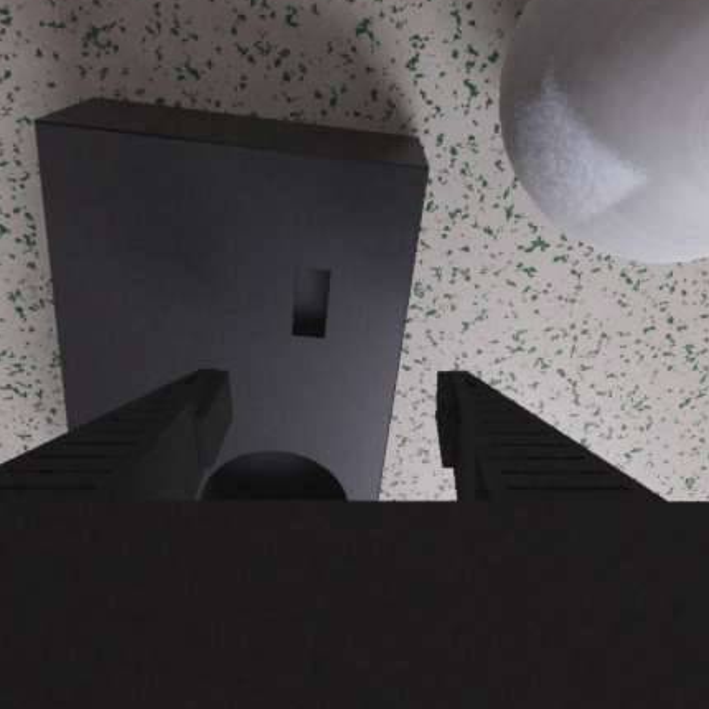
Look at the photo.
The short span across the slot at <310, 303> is 8 mm.
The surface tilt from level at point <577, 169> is 50 degrees.
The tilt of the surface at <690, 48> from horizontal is 24 degrees.
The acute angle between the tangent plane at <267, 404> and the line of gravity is 90 degrees.
